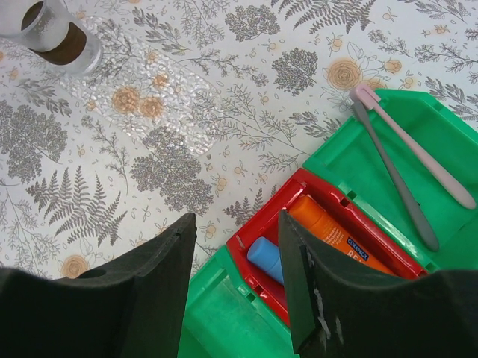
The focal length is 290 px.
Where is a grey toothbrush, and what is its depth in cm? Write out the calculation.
Location: (361, 115)
Opposite edges: (355, 102), (436, 251)
Span in pixels = √((436 - 355)² + (251 - 102)²) = 170 px
Actual span ≈ 18.0 cm
Depth = focal length × actual span / span in pixels = 290 × 18.0 / 170 = 30.7 cm
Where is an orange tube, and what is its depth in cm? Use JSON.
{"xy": [304, 210], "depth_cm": 28.8}
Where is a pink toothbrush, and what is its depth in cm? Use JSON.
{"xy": [362, 93], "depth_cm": 29.6}
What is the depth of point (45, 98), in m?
0.422
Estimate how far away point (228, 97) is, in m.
0.379
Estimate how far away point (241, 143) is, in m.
0.369
